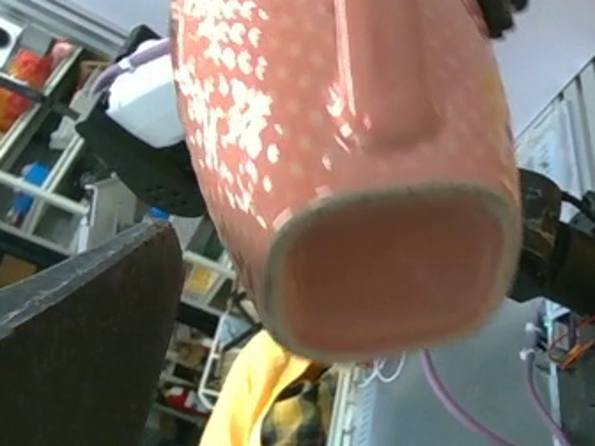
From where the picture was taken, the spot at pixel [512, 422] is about 0.66 meters away.
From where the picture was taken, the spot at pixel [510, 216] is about 0.14 meters away.
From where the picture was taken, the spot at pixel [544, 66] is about 0.82 meters away.
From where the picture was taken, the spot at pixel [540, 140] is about 0.83 meters away.
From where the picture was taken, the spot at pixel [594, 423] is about 0.56 meters away.
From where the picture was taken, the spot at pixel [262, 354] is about 1.47 meters away.
